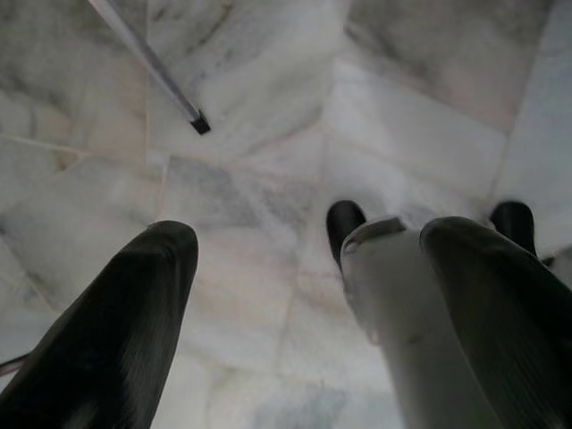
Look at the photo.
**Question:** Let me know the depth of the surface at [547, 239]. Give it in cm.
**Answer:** 60.5

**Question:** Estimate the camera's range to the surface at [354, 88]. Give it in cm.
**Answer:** 59.7

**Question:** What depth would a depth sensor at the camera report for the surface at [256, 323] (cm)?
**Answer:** 65.1

